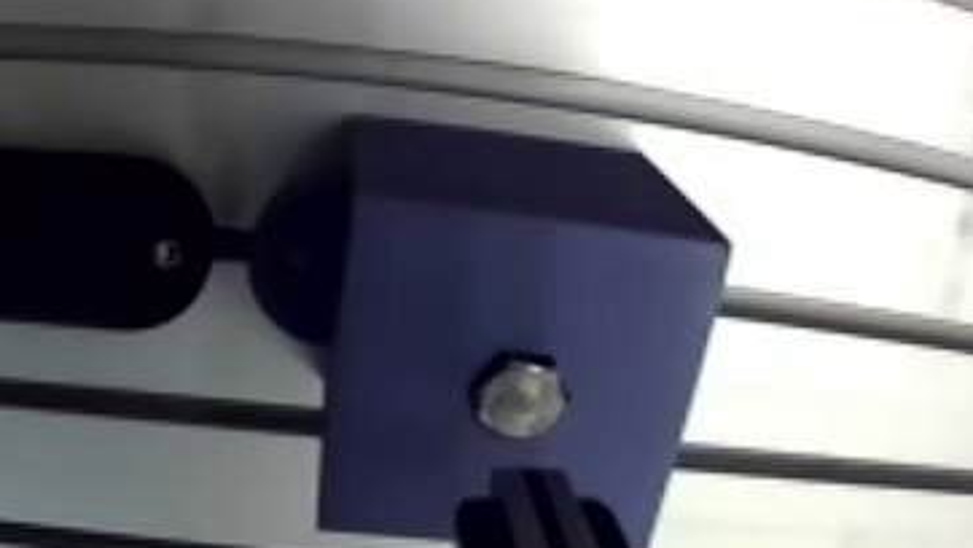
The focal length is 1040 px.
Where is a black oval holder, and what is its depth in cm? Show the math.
Position in the image: (20, 235)
Edge pixels: (18, 320), (29, 148)
Apparent size = √((29 − 18)² + (320 − 148)²) = 172 px
True size ≈ 4.4 cm
Depth = focal length × true size / apparent size = 1040 × 4.4 / 172 = 26.6 cm
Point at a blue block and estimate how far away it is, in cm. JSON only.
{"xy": [423, 299], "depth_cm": 19.5}
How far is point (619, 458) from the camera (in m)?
0.21
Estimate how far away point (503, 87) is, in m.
0.25
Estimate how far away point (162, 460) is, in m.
0.29
